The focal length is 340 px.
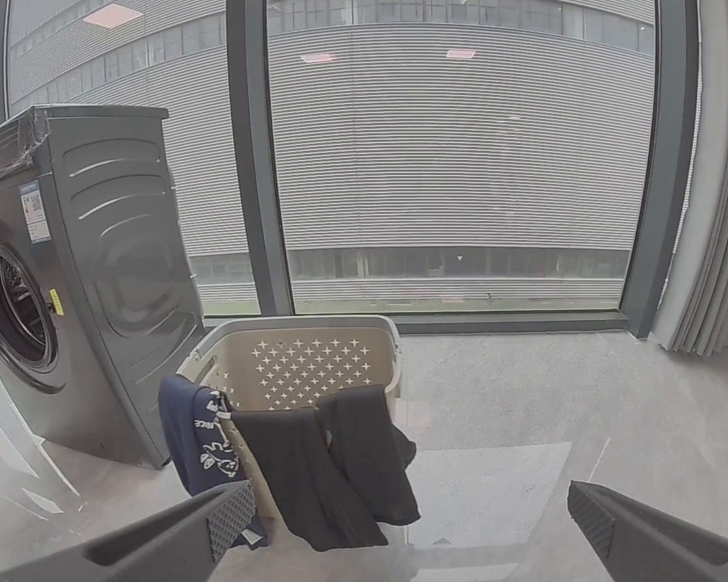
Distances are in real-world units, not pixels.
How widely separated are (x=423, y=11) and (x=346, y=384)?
1.181 m

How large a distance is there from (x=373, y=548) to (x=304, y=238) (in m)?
1.055

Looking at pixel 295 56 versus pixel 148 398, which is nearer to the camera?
pixel 148 398

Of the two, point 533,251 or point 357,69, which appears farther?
point 533,251

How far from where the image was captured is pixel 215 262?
1.357 m

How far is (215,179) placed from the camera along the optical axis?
1206mm

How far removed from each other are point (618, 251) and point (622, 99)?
619mm

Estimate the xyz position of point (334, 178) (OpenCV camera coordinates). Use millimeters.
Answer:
(-111, -406, 1196)

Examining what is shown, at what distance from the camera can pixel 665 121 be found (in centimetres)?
87.2

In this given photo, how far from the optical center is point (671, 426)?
2.274 ft

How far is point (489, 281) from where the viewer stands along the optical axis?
1300mm

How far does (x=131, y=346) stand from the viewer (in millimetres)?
684

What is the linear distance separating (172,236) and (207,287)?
0.613 m

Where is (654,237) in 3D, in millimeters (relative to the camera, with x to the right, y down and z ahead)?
(1109, -231, 1015)

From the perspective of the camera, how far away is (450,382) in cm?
102.0

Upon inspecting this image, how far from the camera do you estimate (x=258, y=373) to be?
2.446 ft

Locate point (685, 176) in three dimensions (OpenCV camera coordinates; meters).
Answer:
(1.131, -0.441, 0.860)

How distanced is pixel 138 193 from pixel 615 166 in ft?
5.056

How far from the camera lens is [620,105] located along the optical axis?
95.3cm

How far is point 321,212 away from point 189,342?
64.7cm

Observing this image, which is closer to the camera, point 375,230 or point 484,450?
point 484,450
